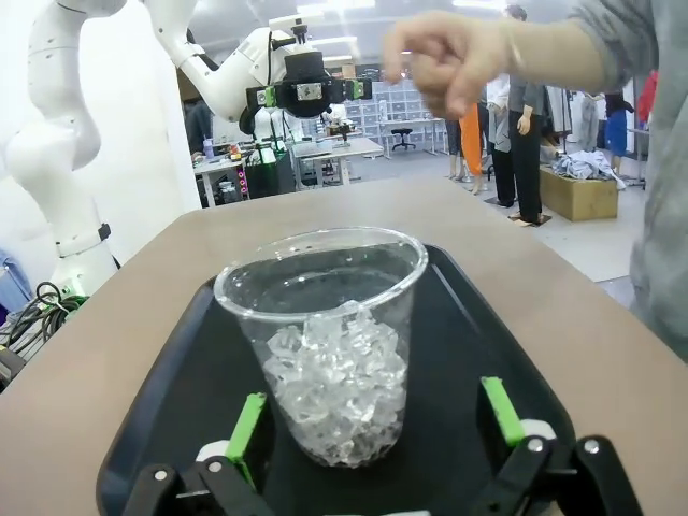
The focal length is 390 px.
<question>Give the depth of the cup seen at (328, 344) relative to the camera.
A) 5.6 inches
B) 8.2 inches</question>
<answer>A</answer>
<question>Depth estimate for the point at (19, 348), please.
A) 12.3 inches
B) 20.4 inches</question>
<answer>B</answer>
<question>Is it more than 41 inches from the camera to the point at (343, 216)?
A) Yes
B) No</question>
<answer>B</answer>
<question>Depth-wise, the point at (123, 226) or the point at (389, 133): which comes first?
A) the point at (123, 226)
B) the point at (389, 133)</question>
<answer>A</answer>
<question>What is the distance between the camera and the point at (113, 366)?
A) 6.9 inches
B) 11.8 inches
C) 20.1 inches
D) 4.1 inches</question>
<answer>B</answer>
<question>If I'm looking through this camera, how far away is the point at (105, 320)?
A) 15.0 inches
B) 26.8 inches
C) 48.0 inches</question>
<answer>A</answer>
<question>The point at (43, 102) is how far from the camera?
A) 9.5 inches
B) 19.6 inches</question>
<answer>B</answer>
<question>How far does the point at (343, 216) sit from the cup seen at (328, 344)?
A) 32.6 inches
B) 19.0 inches
C) 55.9 inches</question>
<answer>B</answer>
